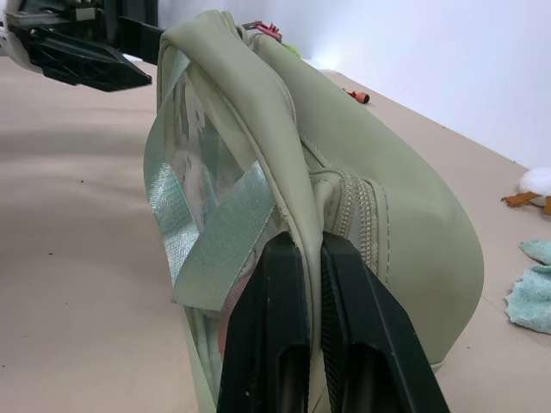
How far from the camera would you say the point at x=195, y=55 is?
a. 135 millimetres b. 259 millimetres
a
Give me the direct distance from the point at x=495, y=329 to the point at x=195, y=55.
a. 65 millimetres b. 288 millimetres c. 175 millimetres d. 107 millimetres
b
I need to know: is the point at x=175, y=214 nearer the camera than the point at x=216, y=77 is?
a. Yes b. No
b
